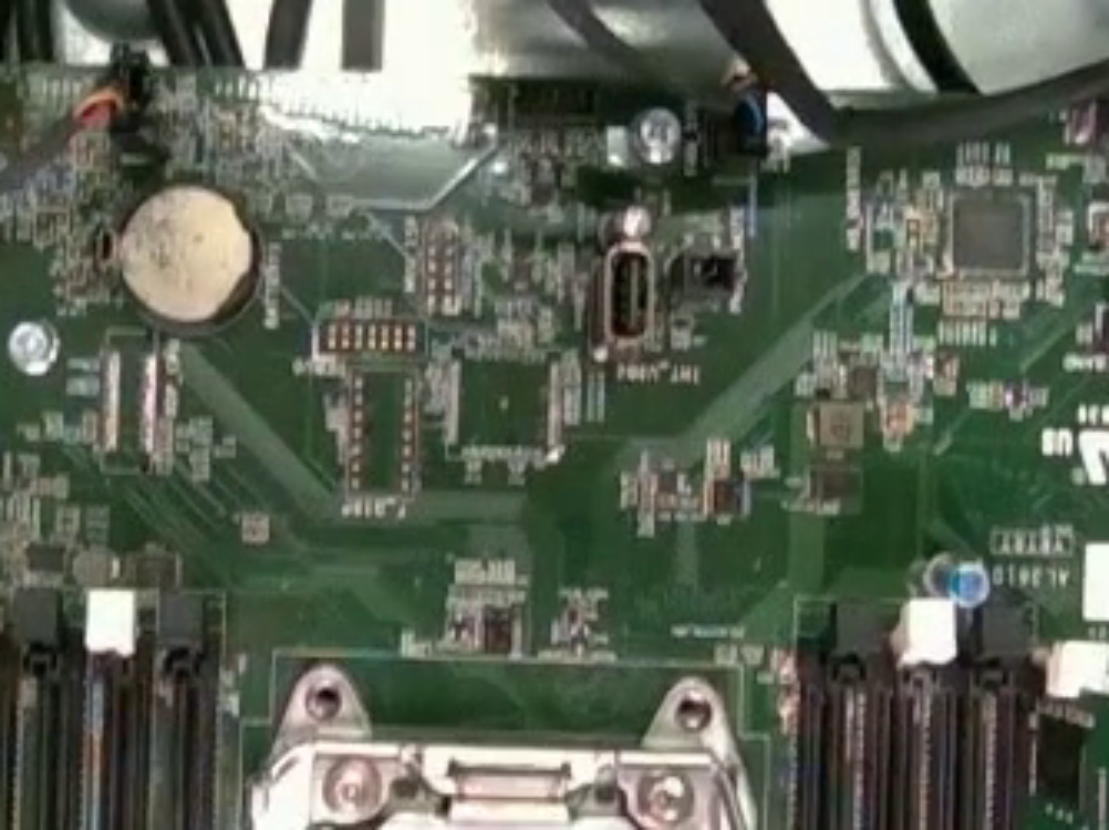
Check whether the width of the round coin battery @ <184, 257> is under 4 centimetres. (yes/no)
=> Yes.
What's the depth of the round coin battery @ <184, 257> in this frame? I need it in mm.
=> Approx. 196 millimetres.
